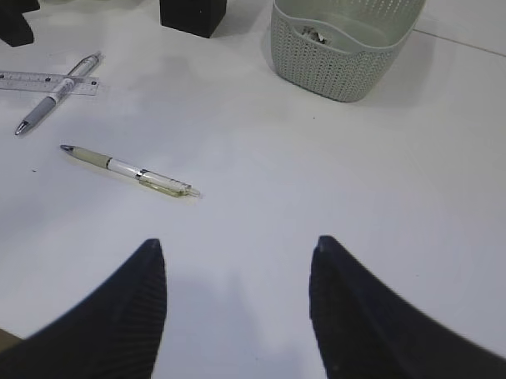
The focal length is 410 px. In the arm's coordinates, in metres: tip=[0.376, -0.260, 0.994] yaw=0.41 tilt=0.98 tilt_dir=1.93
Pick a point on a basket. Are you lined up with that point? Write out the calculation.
Basket: pixel (340, 45)
Going straight down, the gripper lands at: (207, 353)
Offset right in the picture ~ 0.133 m
Offset up in the picture ~ 0.293 m
Picture right, in the arm's axes = (cos(yaw), sin(yaw)) = (cos(0.41), sin(0.41)) = (0.917, 0.399)
Picture up, in the arm's axes = (-sin(yaw), cos(yaw)) = (-0.399, 0.917)
Move = offset right * picture right + offset up * picture up = 0.133 * (0.917, 0.399) + 0.293 * (-0.399, 0.917) = (0.005, 0.322) m
New position = tip + move = (0.376, -0.260) + (0.005, 0.322) = (0.381, 0.062) m
Distance to move = sqrt(0.005**2 + 0.322**2) = 0.322 m
Lined up (within 0.02 m)? 0.322 >= 0.02, so no
